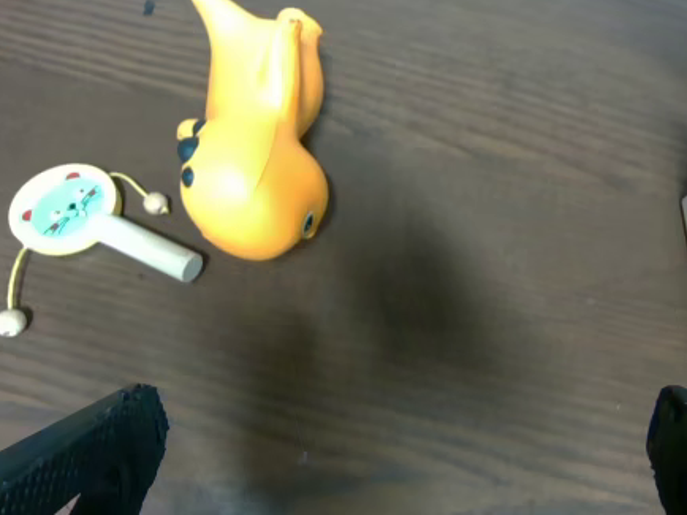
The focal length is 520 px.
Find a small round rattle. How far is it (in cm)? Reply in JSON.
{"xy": [67, 205], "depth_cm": 25.8}
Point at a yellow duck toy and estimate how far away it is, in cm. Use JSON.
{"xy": [254, 176], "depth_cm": 21.8}
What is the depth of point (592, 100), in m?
0.36
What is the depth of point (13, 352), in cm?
22.9
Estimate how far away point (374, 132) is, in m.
0.32
